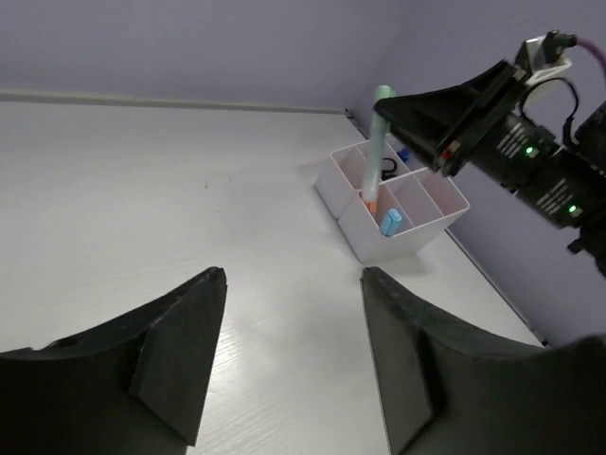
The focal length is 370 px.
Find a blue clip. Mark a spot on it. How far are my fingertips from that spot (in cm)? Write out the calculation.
Where the fingertips would meet: pixel (291, 273), depth ≈ 14.9 cm
Blue clip: pixel (392, 220), depth ≈ 52.1 cm
Ahead = object depth - fingertip depth = 52.1 - 14.9 = 37.2 cm
Right of the fingertips ≈ 12.8 cm
Down from the fingertips ≈ -3.4 cm
Total distance = √(ahead² + right² + down²) = √(37.2² + 12.8² + (-3.4)²) = 39.5 cm
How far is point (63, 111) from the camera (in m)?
0.528
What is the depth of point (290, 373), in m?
0.420
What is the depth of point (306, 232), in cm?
58.5
